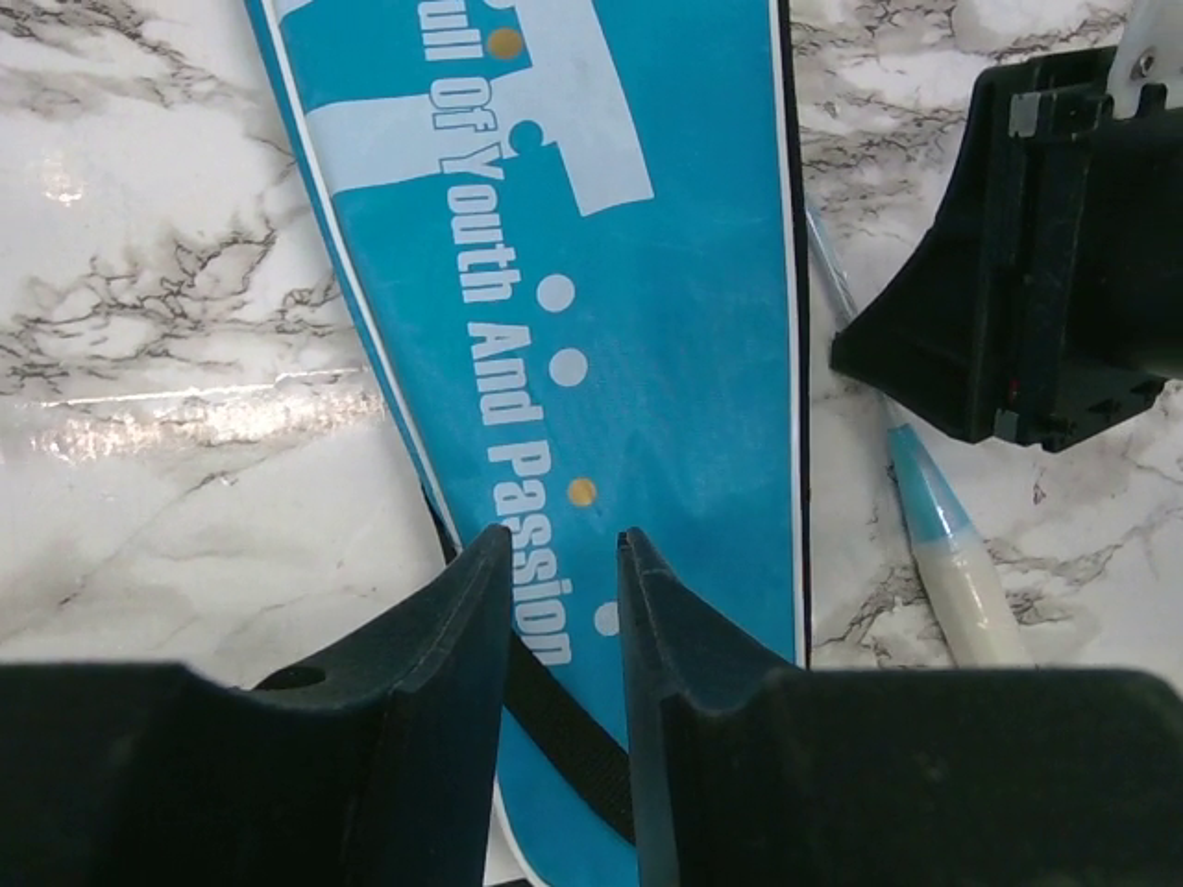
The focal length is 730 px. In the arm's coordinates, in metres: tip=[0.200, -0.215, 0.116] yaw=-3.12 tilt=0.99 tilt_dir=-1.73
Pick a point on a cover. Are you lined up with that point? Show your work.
Cover: at (609, 278)
Going straight down, the gripper lands at: (500, 535)
Error right in the image: about 0.028 m
Error up in the image: about 0.080 m
Image right, in the arm's axes = (cos(yaw), sin(yaw)) = (cos(-3.12), sin(-3.12)) = (-1.000, -0.022)
Image up, in the arm's axes = (-sin(yaw), cos(yaw)) = (0.022, -1.000)
Move = error right * image right + error up * image up = 0.028 * (-1.000, -0.022) + 0.080 * (0.022, -1.000) = (-0.026, -0.081) m
Goal = tip + move = (0.200, -0.215) + (-0.026, -0.081) = (0.174, -0.296) m
Distance to move = sqrt((-0.026)^2 + (-0.081)^2) = 0.085 m
Lined up (within 0.02 m)? 0.085 >= 0.02, so no
